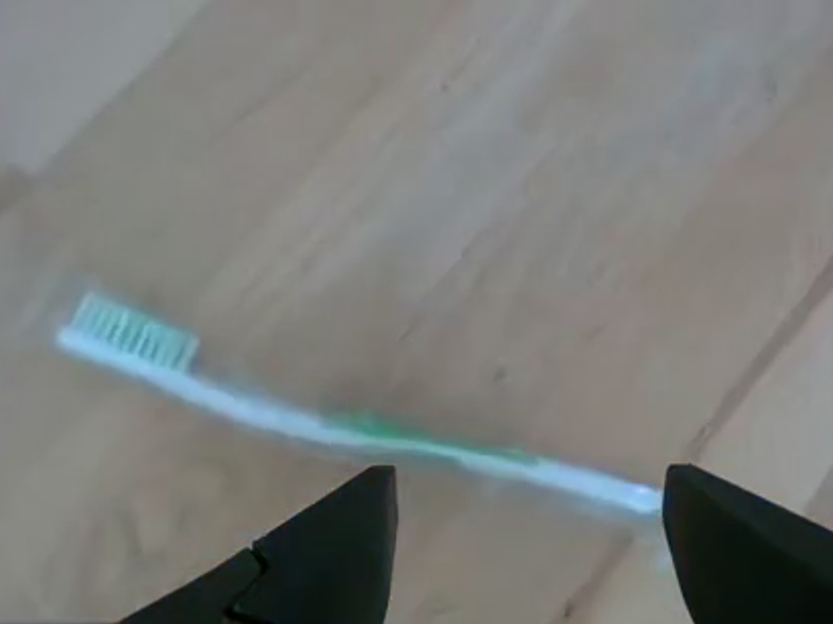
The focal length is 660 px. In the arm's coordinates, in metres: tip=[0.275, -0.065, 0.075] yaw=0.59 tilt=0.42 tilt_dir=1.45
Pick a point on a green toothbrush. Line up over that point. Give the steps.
Green toothbrush: at (350, 431)
Spot straight below the gripper: (416, 427)
Error right in the image ≈ -0.019 m
Error up in the image ≈ 0.000 m
Image right, in the arm's axes = (cos(yaw), sin(yaw)) = (cos(0.59), sin(0.59)) = (0.831, 0.556)
Image up, in the arm's axes = (-sin(yaw), cos(yaw)) = (-0.556, 0.831)
Move = error right × image right + error up × image up = -0.019 × (0.831, 0.556) + 0.000 × (-0.556, 0.831) = (-0.016, -0.011) m
Target = tip + move = (0.275, -0.065) + (-0.016, -0.011) = (0.259, -0.076) m
Length of the move = √((-0.016)² + (-0.011)²) = 0.019 m
Lined up before the move (within 0.02 m)? 0.019 < 0.02, so yes
